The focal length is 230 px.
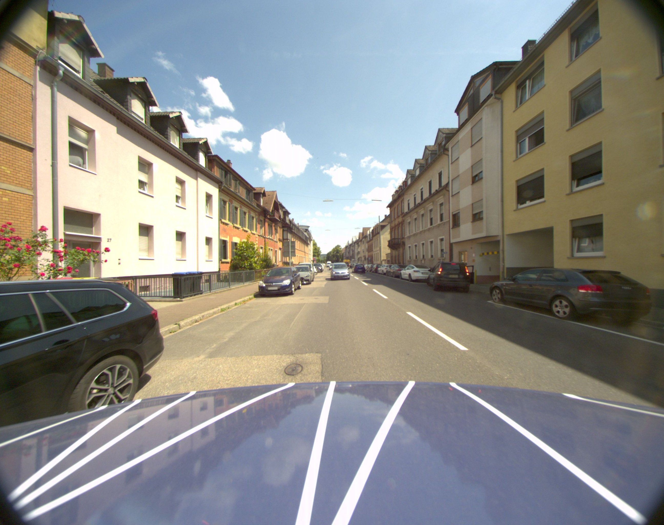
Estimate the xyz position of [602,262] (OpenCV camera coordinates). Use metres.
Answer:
(10.20, -0.09, 8.83)

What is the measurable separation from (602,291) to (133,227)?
1645cm

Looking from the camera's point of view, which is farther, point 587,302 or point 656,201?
point 656,201

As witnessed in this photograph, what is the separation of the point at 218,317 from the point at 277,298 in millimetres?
3878

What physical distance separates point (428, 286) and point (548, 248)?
7006mm

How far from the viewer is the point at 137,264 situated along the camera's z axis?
1065 centimetres

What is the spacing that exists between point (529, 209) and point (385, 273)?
18.9 meters

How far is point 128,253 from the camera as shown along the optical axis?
10.3 metres

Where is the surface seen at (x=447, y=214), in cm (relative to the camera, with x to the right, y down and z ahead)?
(1023, -448, 2090)

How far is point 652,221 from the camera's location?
742 cm

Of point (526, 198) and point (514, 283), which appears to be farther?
point (526, 198)

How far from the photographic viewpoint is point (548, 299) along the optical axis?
663cm

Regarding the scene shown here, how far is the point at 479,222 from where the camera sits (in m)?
15.5

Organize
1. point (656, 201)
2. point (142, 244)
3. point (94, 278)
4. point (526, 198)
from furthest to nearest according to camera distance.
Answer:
point (526, 198) → point (142, 244) → point (94, 278) → point (656, 201)

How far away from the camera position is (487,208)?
14.7 meters

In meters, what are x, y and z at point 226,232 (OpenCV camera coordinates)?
(-8.82, -2.67, 19.17)

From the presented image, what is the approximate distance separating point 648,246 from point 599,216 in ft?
6.21

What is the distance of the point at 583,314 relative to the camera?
5.78 metres

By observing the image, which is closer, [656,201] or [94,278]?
[656,201]

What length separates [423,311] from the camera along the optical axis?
25.7 ft

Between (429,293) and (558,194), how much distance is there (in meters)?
7.14

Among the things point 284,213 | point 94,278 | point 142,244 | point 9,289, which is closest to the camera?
point 9,289

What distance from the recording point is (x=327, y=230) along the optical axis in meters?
53.0
